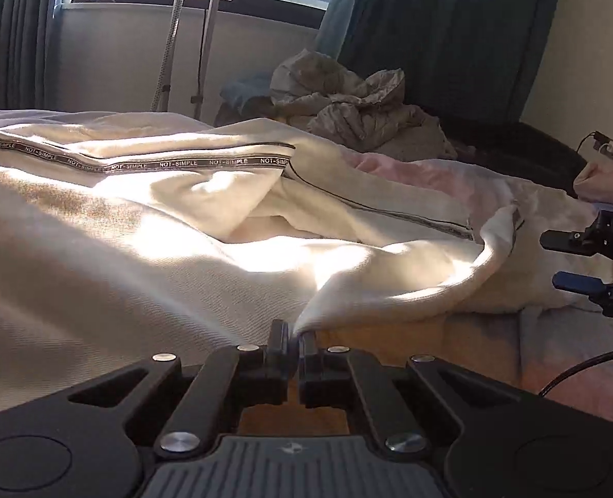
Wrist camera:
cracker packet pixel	cracker packet not found
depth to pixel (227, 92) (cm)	138.4
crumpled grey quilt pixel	(349, 106)
